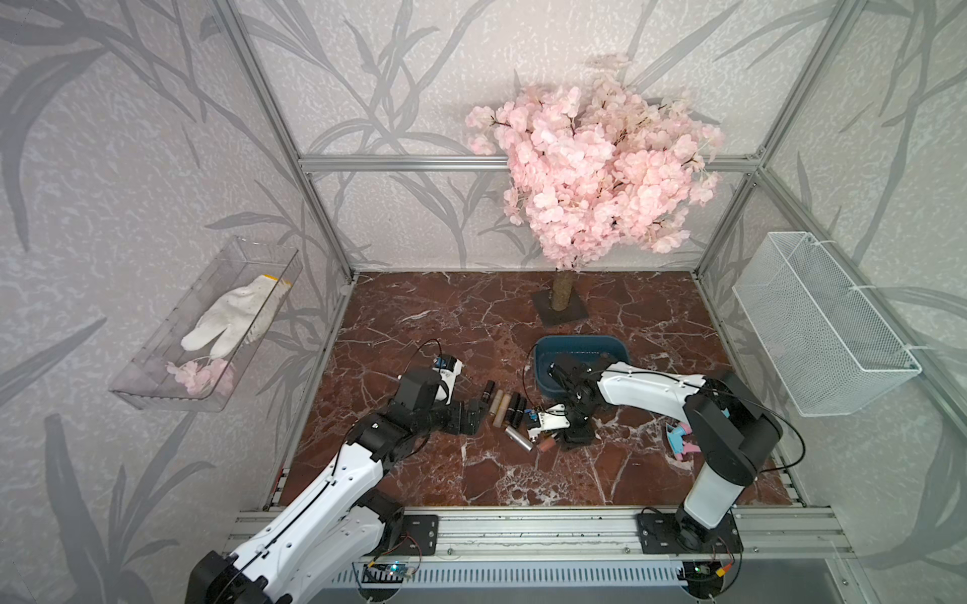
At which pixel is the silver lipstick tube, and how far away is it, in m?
(520, 439), 0.864 m
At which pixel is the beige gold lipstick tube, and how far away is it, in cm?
(495, 403), 92.3 cm
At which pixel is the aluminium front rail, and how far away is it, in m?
(792, 536), 0.774 m
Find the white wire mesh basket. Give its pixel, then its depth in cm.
(840, 360), 61.6 cm
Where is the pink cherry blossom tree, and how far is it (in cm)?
(601, 164), 61.8 cm
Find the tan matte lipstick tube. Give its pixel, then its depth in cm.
(500, 415), 90.6 cm
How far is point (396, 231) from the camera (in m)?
1.154
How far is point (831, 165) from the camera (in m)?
0.781
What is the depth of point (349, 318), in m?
1.114
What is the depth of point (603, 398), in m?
0.662
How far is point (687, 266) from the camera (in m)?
1.265
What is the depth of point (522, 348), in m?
1.042
